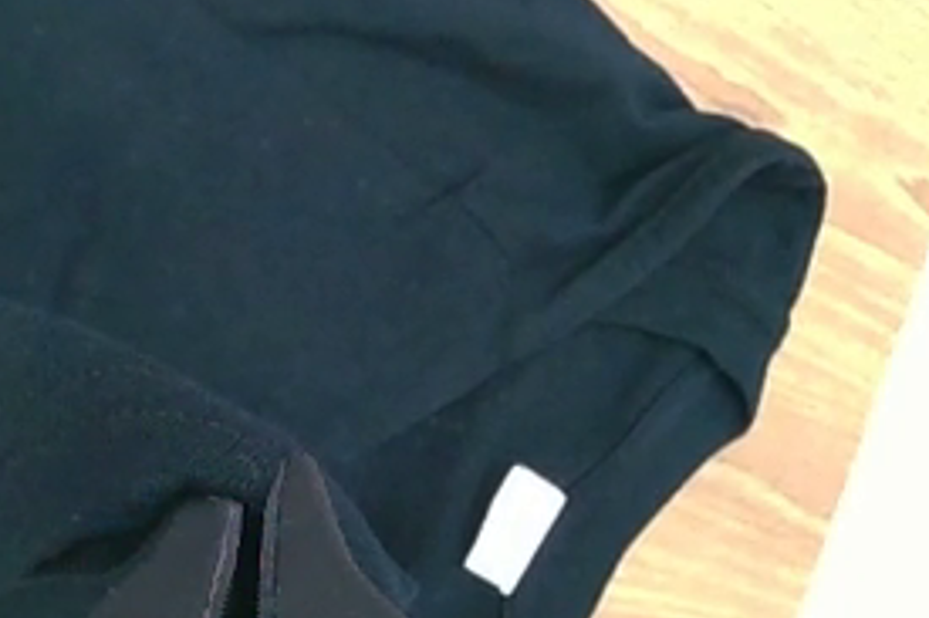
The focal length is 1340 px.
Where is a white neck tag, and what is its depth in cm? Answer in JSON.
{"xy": [508, 525], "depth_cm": 35.1}
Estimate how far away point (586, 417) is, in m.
0.365
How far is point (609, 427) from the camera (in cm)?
36.8
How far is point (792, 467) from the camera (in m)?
0.411
